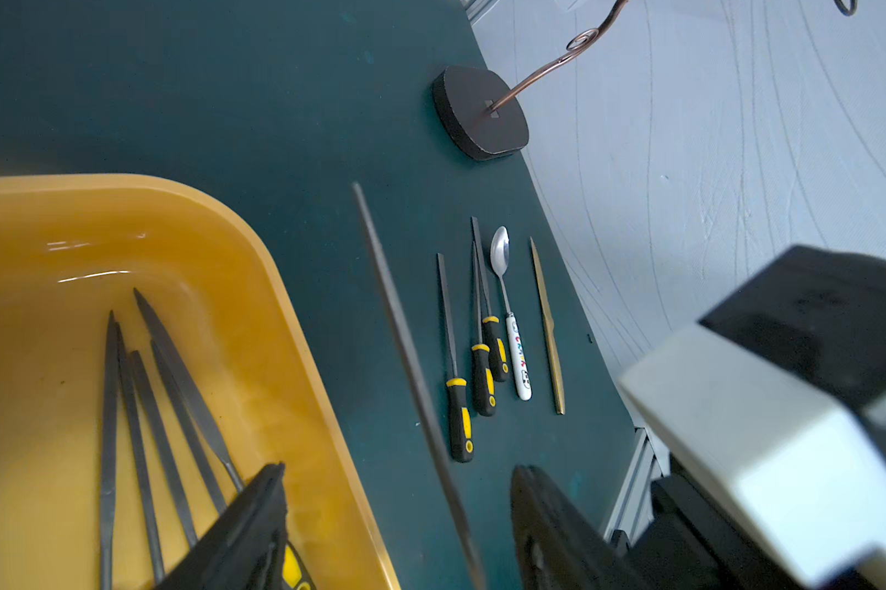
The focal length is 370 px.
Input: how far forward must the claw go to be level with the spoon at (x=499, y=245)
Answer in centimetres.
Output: 33 cm.
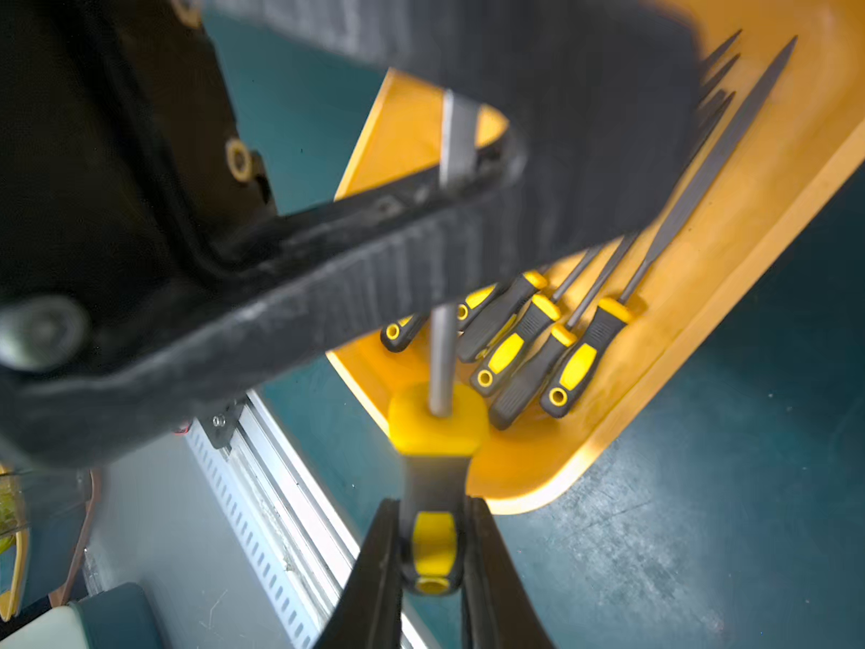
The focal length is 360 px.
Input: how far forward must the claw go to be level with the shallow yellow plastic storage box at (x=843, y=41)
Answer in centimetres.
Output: 11 cm.
